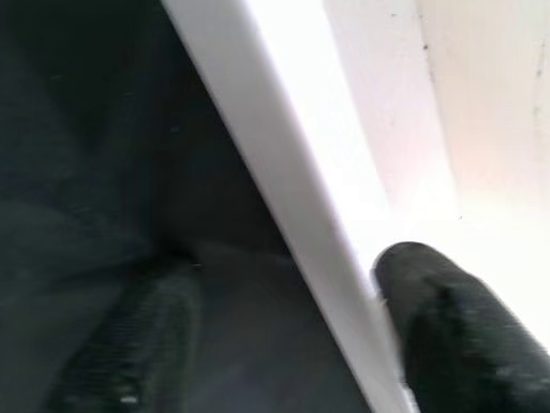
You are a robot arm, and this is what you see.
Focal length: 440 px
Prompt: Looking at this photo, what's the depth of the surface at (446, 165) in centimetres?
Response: 14.4 cm

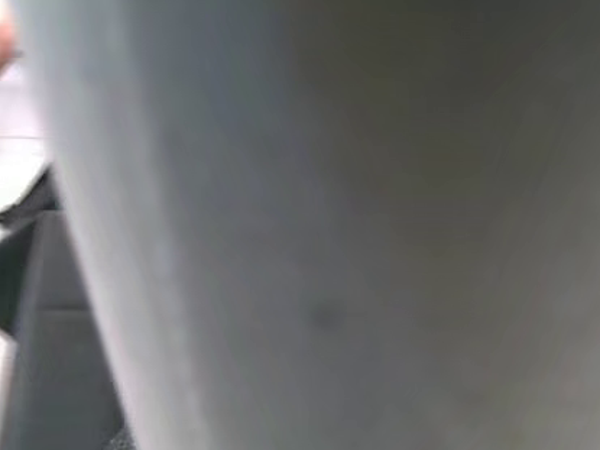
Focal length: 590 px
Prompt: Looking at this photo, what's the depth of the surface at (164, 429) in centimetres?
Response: 6.6 cm

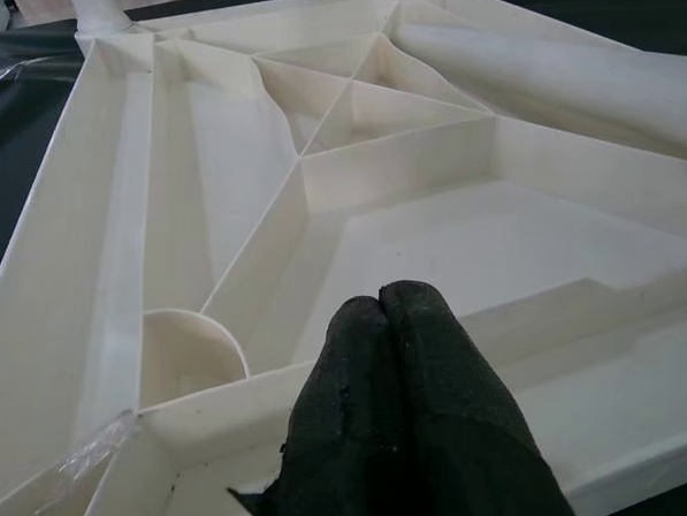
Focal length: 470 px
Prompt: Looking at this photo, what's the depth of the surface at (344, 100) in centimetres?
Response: 26.0 cm

